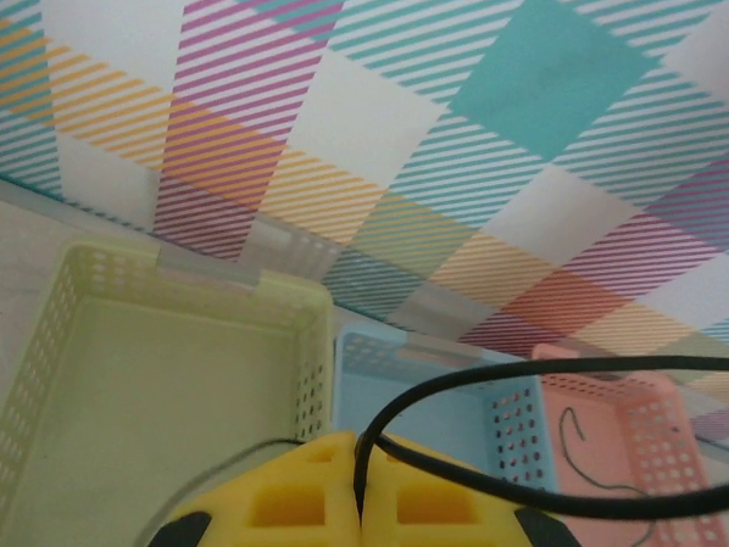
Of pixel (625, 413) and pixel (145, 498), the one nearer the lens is pixel (145, 498).
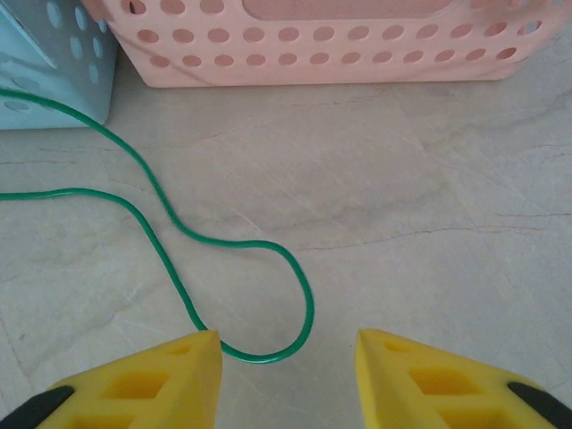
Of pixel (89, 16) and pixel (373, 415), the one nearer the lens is pixel (373, 415).
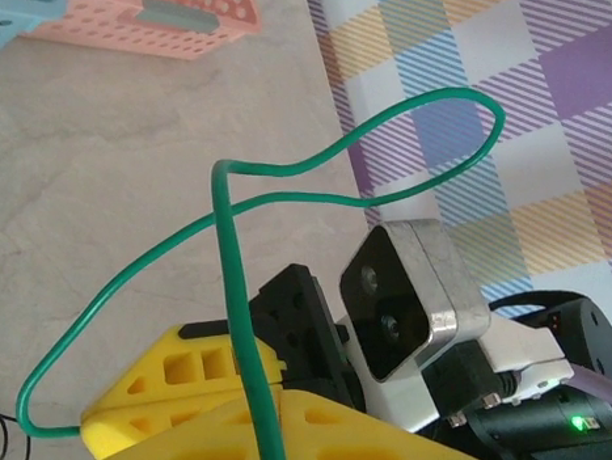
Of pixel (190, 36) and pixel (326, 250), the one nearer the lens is pixel (190, 36).
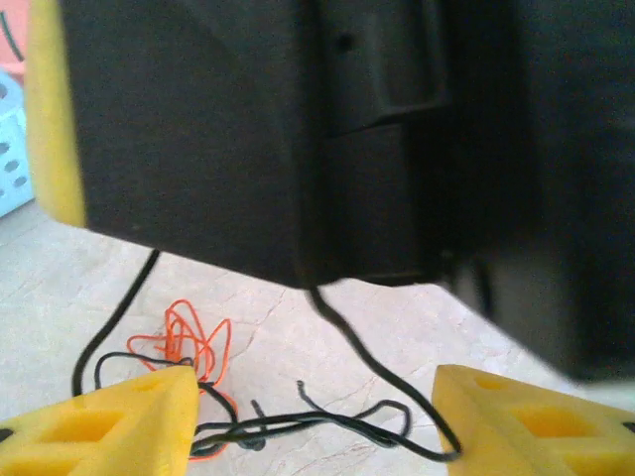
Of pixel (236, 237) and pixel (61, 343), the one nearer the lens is pixel (236, 237).
